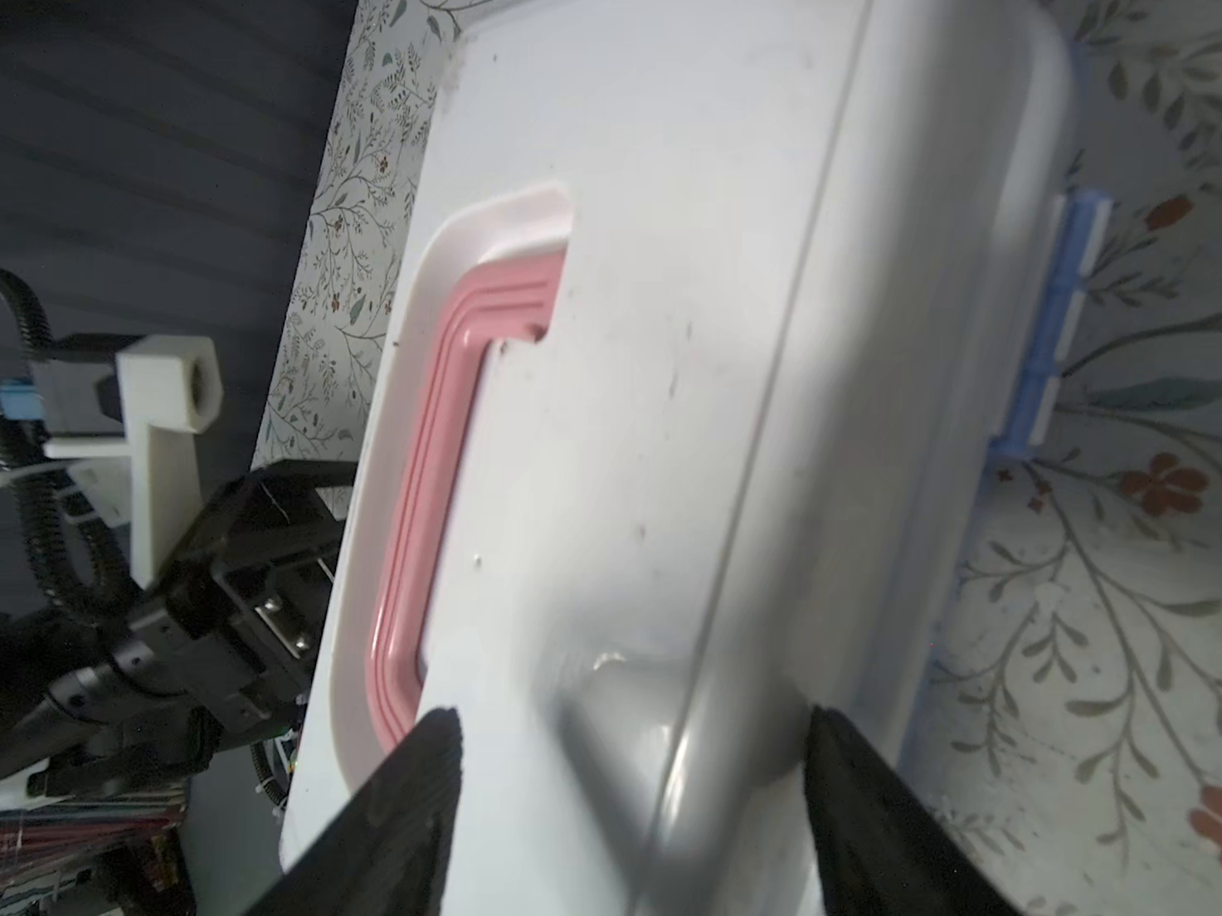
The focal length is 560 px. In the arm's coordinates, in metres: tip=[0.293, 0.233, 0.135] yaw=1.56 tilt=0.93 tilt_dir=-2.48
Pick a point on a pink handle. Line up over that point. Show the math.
Pink handle: pixel (505, 294)
Where the gripper would land: (629, 740)
Gap right in the picture ≈ -0.036 m
Gap up in the picture ≈ 0.086 m
Picture right, in the arm's axes = (cos(yaw), sin(yaw)) = (cos(1.56), sin(1.56)) = (0.011, 1.000)
Picture up, in the arm's axes = (-sin(yaw), cos(yaw)) = (-1.000, 0.011)
Move = gap right · picture right + gap up · picture up = -0.036 · (0.011, 1.000) + 0.086 · (-1.000, 0.011) = (-0.086, -0.035) m
New position = tip + move = (0.293, 0.233) + (-0.086, -0.035) = (0.207, 0.198) m
Length of the move = √((-0.086)² + (-0.035)²) = 0.093 m
Lined up before the move (within 0.02 m)? 0.093 ≥ 0.02, so no
